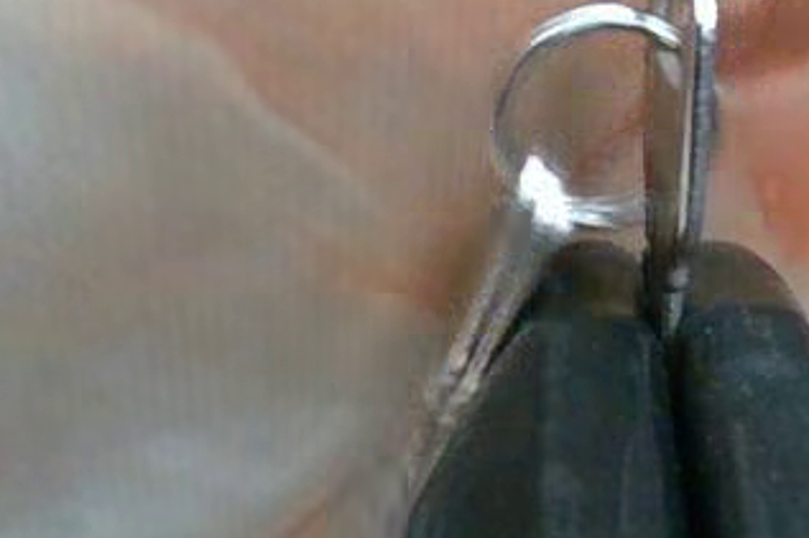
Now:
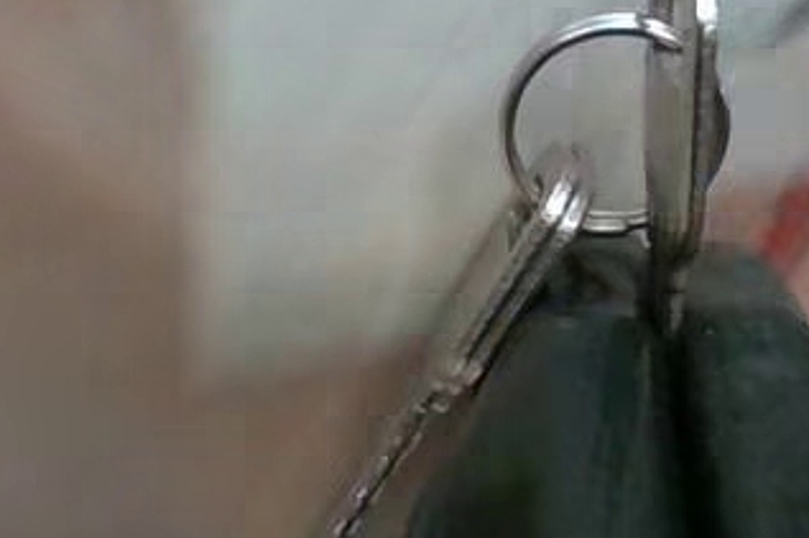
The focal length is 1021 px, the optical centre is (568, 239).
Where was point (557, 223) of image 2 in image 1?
moved
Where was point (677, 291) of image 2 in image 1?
on the gripper
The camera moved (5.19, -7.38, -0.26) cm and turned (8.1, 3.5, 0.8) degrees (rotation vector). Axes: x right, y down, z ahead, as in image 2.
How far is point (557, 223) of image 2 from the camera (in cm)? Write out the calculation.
In image 1: it moved, so can't triangulate
Depth by eye ≈ 9.3 cm
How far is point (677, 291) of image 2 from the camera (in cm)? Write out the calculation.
In image 1: it moves with the camera, so can't triangulate
Depth by eye ≈ 8.0 cm
